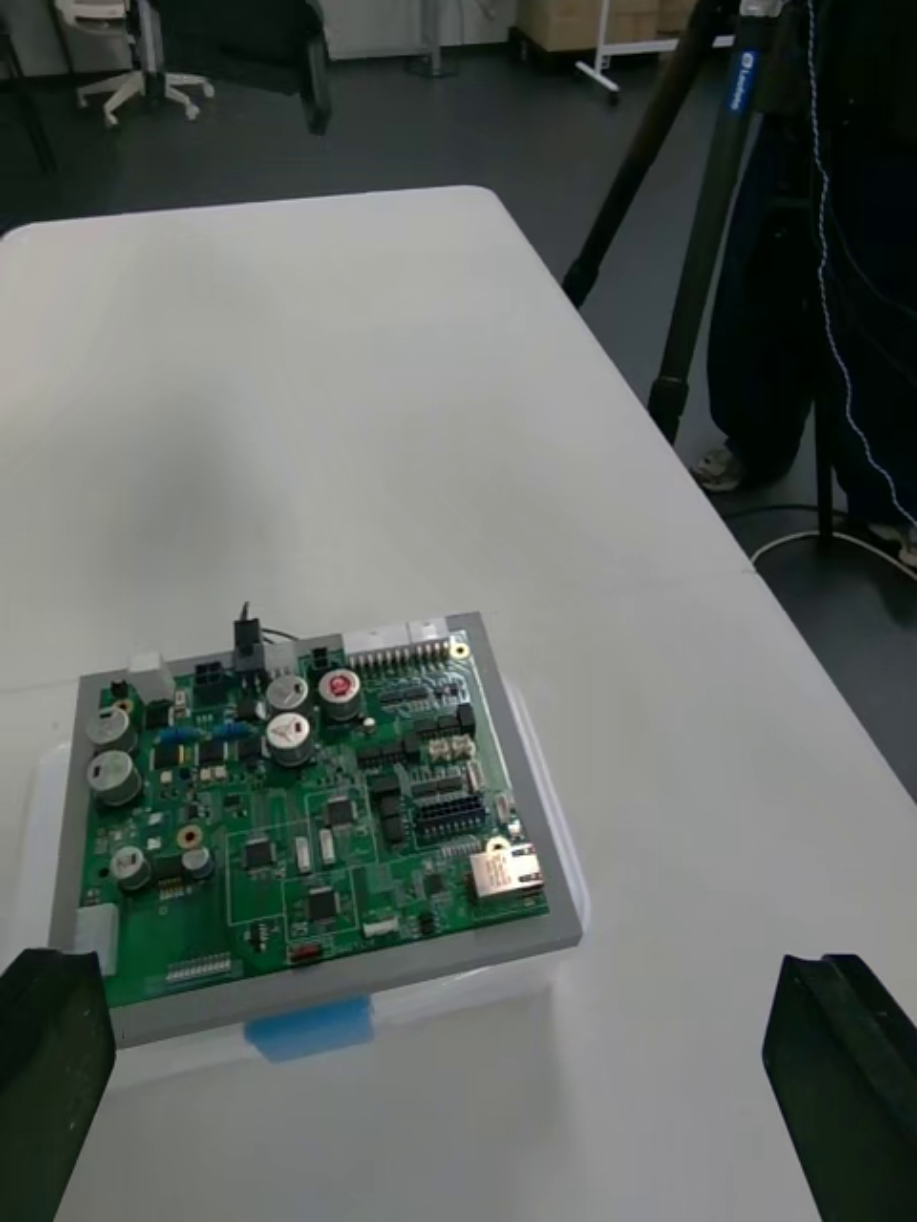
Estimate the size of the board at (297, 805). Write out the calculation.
Physical size ≈ 17.1 cm
Endpoints: (85, 850), (504, 762)
Apparent size = sqrt((504 - 85)^2 + (850 - 762)^2) = 428 px
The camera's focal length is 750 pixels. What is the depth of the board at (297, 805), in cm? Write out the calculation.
Depth = focal length * physical size / apparent size = 750 * 17.1 / 428 = 30.0 cm
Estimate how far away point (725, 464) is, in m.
1.78
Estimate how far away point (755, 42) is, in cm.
84.8
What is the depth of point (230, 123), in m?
3.68
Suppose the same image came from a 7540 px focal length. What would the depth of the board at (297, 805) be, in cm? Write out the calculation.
Depth = focal length * physical size / apparent size = 7540 * 17.1 / 428 = 301.2 cm
